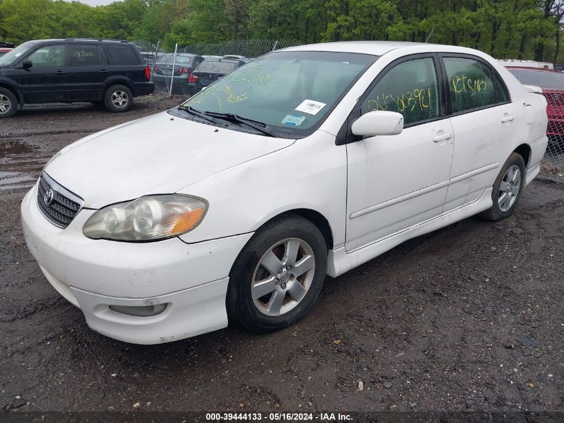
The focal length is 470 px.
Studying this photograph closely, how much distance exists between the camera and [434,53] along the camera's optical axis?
3.83m

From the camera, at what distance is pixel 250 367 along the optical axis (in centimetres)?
270

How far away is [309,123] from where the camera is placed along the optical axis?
3078 millimetres

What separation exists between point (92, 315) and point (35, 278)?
1.38 metres

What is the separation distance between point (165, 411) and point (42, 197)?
1.50 metres

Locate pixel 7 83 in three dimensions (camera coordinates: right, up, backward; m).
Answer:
(-6.40, 2.99, -11.07)

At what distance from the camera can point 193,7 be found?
5169cm

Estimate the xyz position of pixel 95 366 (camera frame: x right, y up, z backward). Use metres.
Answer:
(-1.06, -0.88, -2.70)

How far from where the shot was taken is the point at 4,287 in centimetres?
349

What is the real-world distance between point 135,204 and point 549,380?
96.5 inches

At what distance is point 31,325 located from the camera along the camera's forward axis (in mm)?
3038

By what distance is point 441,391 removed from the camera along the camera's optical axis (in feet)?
8.32

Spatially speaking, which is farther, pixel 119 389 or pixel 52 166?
pixel 52 166

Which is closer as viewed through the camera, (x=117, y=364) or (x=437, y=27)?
(x=117, y=364)

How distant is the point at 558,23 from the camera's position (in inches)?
959

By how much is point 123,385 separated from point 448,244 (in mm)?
3077

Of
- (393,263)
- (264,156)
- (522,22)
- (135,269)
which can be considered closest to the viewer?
(135,269)

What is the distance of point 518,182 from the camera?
4854 millimetres

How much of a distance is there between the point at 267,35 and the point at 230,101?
3739cm

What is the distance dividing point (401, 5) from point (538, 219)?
88.5 ft

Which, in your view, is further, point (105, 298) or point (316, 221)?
point (316, 221)

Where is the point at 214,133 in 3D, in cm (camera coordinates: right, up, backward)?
(-44, 51, -310)

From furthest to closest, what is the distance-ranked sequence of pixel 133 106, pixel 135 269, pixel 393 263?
pixel 133 106
pixel 393 263
pixel 135 269
